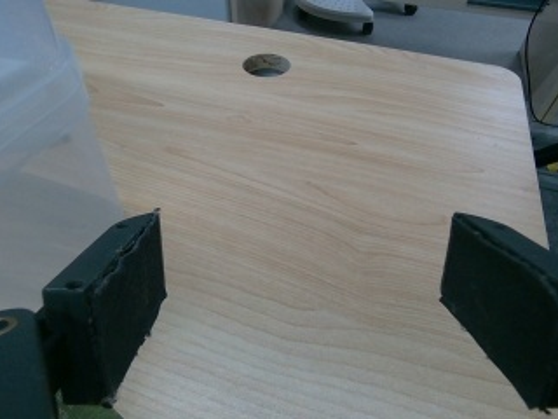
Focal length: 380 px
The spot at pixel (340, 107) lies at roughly 0.346m from the camera.
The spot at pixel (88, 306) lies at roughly 0.062m from the camera.
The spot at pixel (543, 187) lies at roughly 1.119m from the camera.
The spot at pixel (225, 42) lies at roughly 0.428m from the camera.
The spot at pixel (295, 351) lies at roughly 0.196m from the camera.
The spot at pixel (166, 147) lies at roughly 0.303m from the camera.
